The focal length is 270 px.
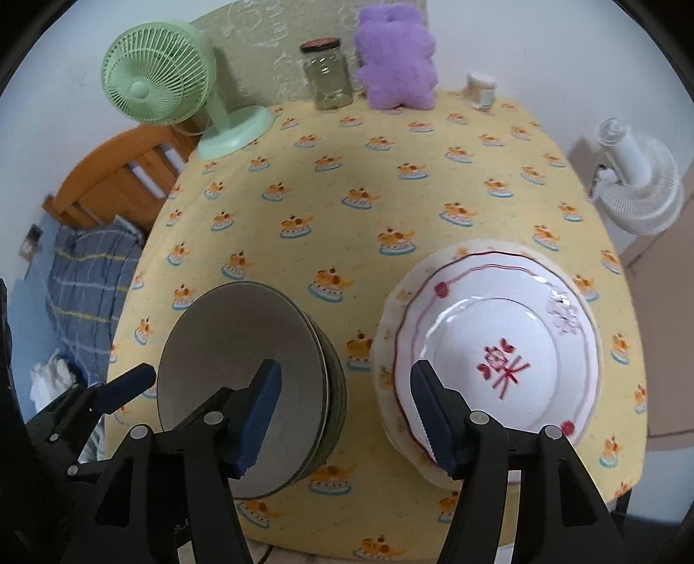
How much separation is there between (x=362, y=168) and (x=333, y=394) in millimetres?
294

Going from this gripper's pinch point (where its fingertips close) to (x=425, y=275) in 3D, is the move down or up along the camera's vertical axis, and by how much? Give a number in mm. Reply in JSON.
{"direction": "up", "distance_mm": 53}

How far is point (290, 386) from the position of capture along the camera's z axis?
4.90 inches

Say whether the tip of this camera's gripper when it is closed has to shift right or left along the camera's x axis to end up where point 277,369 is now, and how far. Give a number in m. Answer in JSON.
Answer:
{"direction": "left", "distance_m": 0.030}

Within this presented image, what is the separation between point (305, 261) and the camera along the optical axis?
0.912 ft

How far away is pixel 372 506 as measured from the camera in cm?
17.2

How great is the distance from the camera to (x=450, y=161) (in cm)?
31.0

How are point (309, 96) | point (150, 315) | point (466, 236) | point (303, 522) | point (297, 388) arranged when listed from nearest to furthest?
point (297, 388), point (303, 522), point (466, 236), point (150, 315), point (309, 96)

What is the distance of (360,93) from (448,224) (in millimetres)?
376

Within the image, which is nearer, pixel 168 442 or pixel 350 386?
pixel 168 442

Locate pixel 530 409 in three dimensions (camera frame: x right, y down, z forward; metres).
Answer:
(0.146, 0.089, 0.160)

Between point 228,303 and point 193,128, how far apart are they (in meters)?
0.623

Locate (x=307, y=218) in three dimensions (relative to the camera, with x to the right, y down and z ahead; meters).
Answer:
(-0.044, -0.092, 0.302)

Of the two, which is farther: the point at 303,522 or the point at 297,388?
the point at 303,522

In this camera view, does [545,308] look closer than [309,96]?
Yes

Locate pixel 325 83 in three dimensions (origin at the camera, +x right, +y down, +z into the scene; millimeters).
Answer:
(-33, -370, 355)

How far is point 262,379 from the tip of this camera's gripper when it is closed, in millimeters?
46

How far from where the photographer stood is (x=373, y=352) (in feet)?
0.627

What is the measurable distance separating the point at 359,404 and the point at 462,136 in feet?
1.296

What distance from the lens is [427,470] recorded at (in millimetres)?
146

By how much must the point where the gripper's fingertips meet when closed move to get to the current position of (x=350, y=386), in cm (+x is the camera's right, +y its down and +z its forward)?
(0.4, 4.0, 9.0)

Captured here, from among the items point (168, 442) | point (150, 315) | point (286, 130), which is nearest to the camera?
point (168, 442)

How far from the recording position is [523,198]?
0.270m

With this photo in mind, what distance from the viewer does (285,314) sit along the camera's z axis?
0.447ft

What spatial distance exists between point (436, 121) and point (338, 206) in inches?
9.81

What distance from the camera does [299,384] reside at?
123mm

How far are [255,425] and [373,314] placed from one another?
17.5 cm
